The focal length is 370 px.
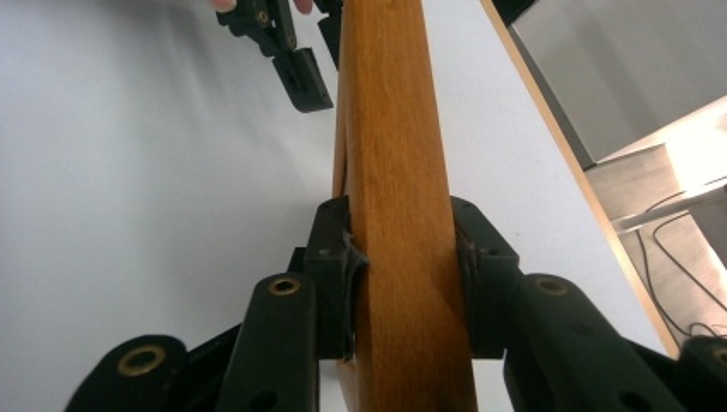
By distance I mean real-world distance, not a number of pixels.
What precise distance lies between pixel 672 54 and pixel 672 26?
0.302 feet

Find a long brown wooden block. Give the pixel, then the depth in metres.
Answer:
(395,172), 0.086 metres

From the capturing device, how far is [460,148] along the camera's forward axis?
35.0 centimetres

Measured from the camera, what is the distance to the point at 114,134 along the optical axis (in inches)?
8.55

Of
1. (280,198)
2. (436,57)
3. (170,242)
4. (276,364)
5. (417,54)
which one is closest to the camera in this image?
(276,364)

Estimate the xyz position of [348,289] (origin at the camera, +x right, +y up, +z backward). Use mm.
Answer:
(-3, -18, -79)

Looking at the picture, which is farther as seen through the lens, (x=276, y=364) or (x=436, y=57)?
(x=436, y=57)

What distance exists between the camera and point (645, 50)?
4.545ft

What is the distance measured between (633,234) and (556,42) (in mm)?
944

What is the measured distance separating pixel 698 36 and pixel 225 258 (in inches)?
67.23

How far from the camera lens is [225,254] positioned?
0.724ft

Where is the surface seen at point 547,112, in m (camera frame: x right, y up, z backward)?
(0.242, 0.122, -0.486)

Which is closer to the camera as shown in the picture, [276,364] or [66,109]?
[276,364]

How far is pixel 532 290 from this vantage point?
0.232ft

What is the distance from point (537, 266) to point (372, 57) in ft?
0.98

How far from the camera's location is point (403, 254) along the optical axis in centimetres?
8.0

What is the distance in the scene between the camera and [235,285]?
21.7cm

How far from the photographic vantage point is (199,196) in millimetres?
227
